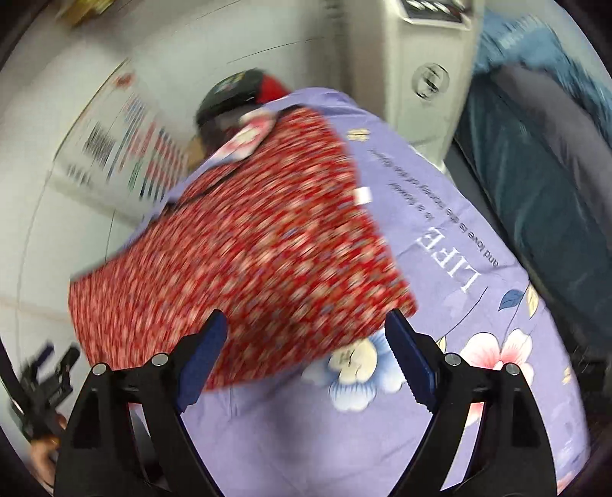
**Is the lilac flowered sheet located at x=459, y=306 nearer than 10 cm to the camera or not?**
No.

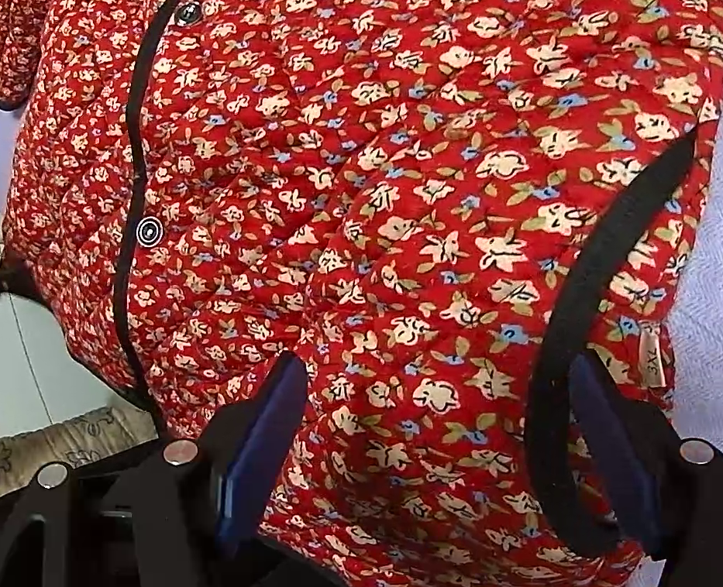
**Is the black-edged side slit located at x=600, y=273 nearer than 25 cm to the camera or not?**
Yes.

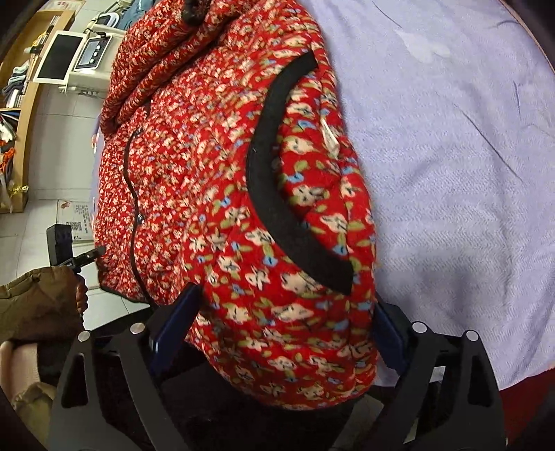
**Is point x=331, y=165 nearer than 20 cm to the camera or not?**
Yes.

